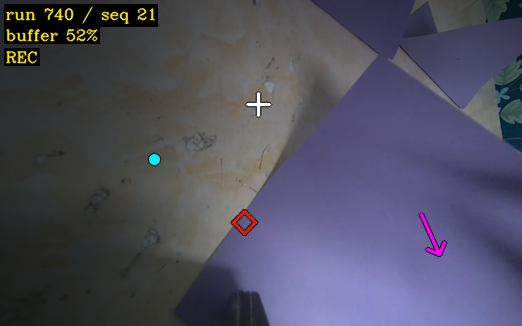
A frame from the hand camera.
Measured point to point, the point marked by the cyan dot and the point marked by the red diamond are 4.7 cm apart.
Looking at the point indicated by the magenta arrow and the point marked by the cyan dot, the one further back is the point indicated by the magenta arrow.
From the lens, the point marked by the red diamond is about 10.3 cm away.
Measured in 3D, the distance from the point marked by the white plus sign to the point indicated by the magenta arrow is 11.4 cm.
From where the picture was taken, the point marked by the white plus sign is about 12.1 cm away.
